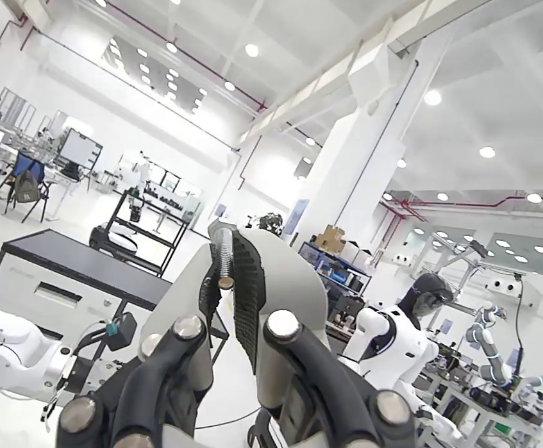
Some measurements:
point (31, 352) range from camera - 1.4 ft.
point (12, 211) range from camera - 13.1 ft.
point (116, 139) range from camera - 21.9 ft.
point (145, 13) range from camera - 20.8 ft.
point (174, 132) range from camera - 23.3 ft.
